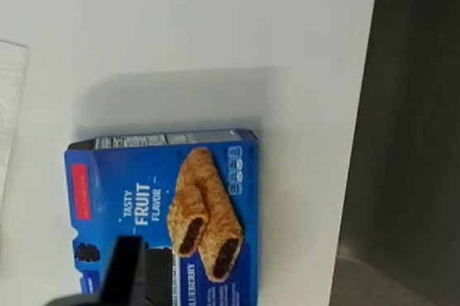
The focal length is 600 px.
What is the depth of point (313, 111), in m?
0.564
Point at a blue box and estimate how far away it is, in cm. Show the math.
Position in the image: (122, 169)
Endpoints: (72, 243), (259, 231)
Size in pixels = sqrt((259 - 72)**2 + (243 - 231)**2) = 187 px
Physical size ~ 16.9 cm
Depth = focal length * physical size / size in pixels = 600 * 16.9 / 187 = 54.2 cm
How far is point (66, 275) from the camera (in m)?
0.591
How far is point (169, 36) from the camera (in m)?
0.523
